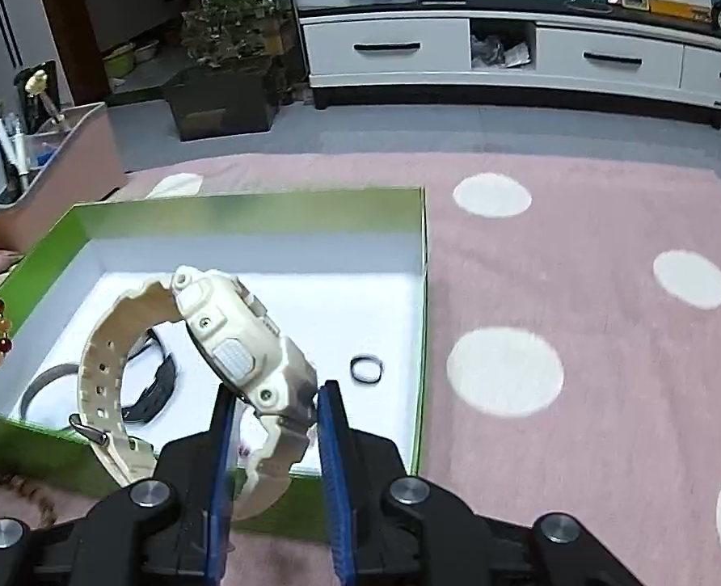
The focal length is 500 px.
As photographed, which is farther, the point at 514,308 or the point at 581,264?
the point at 581,264

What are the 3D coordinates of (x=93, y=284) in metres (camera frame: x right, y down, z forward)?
(-0.223, -0.005, 0.375)

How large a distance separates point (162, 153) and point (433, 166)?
1.507m

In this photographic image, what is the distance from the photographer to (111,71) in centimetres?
260.6

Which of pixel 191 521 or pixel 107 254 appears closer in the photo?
pixel 191 521

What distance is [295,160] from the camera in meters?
0.505

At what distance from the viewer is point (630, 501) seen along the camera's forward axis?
0.706 ft

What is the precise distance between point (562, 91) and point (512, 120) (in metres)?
0.260

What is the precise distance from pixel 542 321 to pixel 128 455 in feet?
0.882

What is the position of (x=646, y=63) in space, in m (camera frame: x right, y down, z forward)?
(1.076, -0.797, 1.453)

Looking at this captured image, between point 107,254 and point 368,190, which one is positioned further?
point 107,254

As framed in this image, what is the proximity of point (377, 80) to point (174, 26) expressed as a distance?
8.002 ft

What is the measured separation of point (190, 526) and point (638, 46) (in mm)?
1924

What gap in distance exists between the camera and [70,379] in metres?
0.299

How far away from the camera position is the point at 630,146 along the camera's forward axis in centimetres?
144.0

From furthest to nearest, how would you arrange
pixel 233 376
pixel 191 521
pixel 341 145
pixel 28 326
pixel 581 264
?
pixel 341 145
pixel 581 264
pixel 28 326
pixel 233 376
pixel 191 521

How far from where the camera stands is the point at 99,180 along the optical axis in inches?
19.37

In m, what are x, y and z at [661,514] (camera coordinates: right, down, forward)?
(0.161, 0.114, 0.206)

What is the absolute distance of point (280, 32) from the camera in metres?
1.729

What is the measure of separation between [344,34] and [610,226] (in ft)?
4.900

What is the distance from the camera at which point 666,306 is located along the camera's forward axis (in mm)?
314

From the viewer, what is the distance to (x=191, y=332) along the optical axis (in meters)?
0.107

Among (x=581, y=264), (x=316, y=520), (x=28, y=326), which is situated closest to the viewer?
(x=316, y=520)
